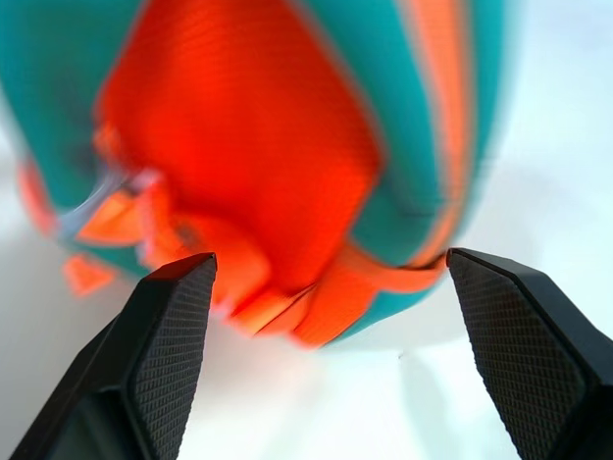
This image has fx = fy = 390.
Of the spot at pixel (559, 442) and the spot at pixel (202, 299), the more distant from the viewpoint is the spot at pixel (202, 299).
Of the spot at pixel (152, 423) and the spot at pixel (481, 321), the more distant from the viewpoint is the spot at pixel (481, 321).
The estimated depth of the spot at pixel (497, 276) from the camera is 81 millimeters.
